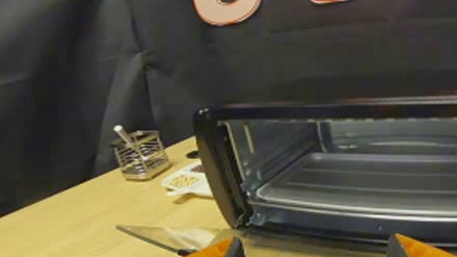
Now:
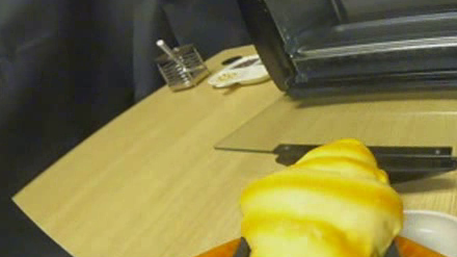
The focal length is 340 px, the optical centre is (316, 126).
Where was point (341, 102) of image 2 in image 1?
[298, 256]
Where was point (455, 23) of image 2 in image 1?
out of view
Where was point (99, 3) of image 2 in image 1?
[83, 52]
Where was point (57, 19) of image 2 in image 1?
[37, 58]
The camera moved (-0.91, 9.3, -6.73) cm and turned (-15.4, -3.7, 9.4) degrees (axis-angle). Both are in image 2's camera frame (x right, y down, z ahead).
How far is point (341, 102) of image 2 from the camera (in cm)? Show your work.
Same point in image 1: (298, 256)
Lens distortion: too large to triangulate
Estimated depth ≈ 41.6 cm
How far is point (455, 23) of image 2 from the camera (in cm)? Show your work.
Same point in image 1: out of view, so can't triangulate
Estimated depth ≈ 39.1 cm
